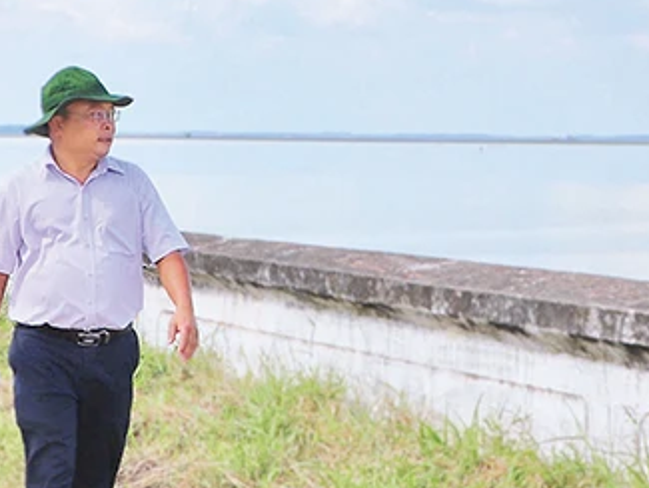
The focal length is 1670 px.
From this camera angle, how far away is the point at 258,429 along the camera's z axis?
703cm

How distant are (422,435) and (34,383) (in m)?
1.76

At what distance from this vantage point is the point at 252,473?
660cm

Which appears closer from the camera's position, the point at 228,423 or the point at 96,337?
the point at 96,337

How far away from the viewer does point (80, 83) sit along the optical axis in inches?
216

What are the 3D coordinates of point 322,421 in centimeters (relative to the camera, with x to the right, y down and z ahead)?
(-1, 74, 701)

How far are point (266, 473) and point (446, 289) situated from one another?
3.36ft

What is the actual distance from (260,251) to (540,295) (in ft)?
7.15

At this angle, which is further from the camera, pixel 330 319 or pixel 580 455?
pixel 330 319

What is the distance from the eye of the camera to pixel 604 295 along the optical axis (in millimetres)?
6309

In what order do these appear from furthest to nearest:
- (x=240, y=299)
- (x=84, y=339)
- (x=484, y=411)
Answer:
(x=240, y=299)
(x=484, y=411)
(x=84, y=339)

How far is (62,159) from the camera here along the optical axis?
5542 mm

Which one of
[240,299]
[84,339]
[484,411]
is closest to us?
[84,339]

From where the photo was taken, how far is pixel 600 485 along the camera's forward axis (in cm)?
590

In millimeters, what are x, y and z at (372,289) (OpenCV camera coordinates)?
(201, 190, 7097)

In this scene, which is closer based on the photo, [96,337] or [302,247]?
[96,337]

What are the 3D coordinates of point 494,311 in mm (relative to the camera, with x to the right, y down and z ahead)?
(649, 257, 6490)

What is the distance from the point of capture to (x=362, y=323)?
7.28 m

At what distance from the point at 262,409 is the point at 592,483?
1.76m

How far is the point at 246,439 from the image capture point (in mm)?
6999

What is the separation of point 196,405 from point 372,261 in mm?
1036

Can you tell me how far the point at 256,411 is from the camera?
23.6 feet

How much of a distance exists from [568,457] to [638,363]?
0.44m
